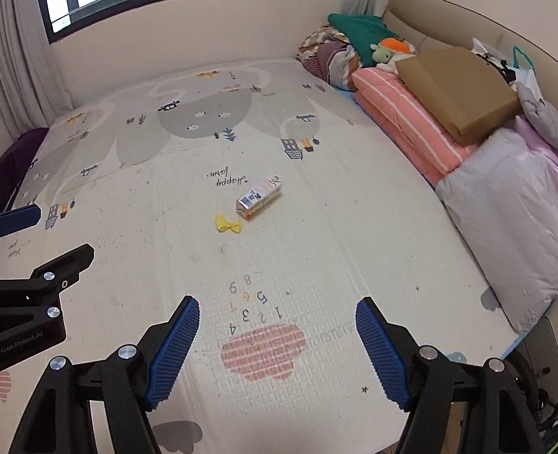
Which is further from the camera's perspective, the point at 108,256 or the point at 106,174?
the point at 106,174

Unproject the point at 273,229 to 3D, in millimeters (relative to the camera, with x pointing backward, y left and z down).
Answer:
(-598, 12, 6)

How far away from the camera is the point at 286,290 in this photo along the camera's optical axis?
0.52 meters

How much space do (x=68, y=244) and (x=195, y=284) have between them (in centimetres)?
41.8

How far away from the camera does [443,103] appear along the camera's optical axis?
1.916 ft

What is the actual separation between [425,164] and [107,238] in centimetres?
94.7

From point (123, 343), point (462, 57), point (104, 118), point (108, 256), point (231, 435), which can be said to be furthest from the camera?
point (104, 118)

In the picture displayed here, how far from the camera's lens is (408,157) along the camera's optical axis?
0.78 metres

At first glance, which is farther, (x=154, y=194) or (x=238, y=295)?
(x=154, y=194)

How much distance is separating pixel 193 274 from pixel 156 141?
0.53 metres

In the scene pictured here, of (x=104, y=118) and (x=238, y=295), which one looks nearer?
(x=238, y=295)

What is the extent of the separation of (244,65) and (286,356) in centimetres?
139.7

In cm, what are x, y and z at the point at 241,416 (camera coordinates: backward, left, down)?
(-36.6, 6.5, 33.3)

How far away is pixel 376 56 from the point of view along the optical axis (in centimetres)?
87.5

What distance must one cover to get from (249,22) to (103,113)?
924mm

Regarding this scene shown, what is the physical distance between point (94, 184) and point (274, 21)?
1276 mm

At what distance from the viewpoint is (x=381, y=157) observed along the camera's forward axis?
30.48 inches

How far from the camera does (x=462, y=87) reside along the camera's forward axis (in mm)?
554

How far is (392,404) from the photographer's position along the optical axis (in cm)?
37.4

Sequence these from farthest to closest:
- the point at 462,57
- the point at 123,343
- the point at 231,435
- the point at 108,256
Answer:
the point at 462,57 → the point at 108,256 → the point at 123,343 → the point at 231,435

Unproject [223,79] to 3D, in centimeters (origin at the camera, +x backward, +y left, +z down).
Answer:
(-110.8, 27.1, -72.3)

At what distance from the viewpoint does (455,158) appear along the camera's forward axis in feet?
1.95

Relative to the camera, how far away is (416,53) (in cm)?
96.7
